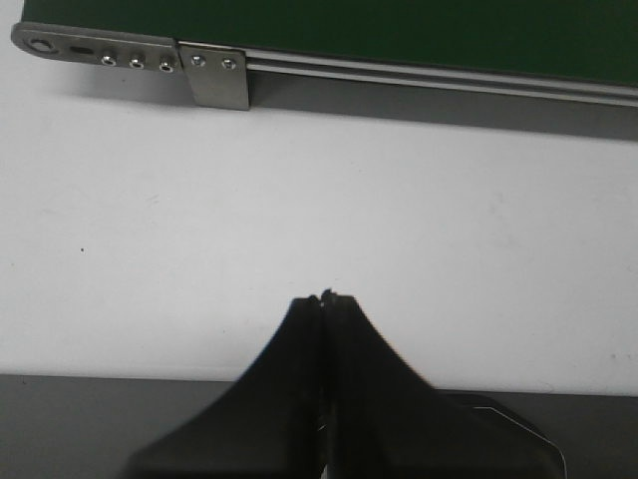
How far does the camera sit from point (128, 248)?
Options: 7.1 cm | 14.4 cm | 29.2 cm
29.2 cm
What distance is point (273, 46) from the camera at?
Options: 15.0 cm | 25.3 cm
25.3 cm
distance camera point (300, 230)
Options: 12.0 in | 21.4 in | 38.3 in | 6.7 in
12.0 in
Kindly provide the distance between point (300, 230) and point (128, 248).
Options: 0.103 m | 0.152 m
0.103 m
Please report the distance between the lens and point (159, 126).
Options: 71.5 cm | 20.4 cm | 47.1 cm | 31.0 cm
31.0 cm
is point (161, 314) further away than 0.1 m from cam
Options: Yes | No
Yes
